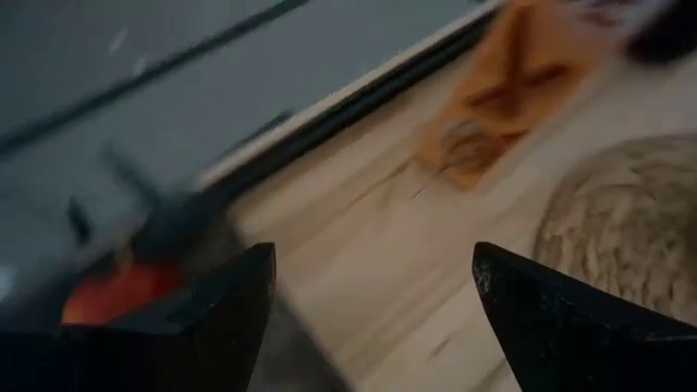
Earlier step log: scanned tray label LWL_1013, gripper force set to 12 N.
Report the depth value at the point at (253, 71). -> 1.328 metres
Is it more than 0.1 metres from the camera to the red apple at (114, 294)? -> Yes
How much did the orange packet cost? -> Can't tell from the photo.
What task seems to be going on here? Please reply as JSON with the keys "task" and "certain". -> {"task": "moving an open, empty gripper near items on a table, perhaps to pick one up", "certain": false}
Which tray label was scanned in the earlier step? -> The scanned tray label was LWL_1013.
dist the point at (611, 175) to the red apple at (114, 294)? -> 0.417 metres
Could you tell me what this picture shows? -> A dim, blurry, tilted view past two dark gripper fingers shows a pale wood-look surface with an orange packet and a round woven-looking item on it, and a red, apple-like object off to the left.
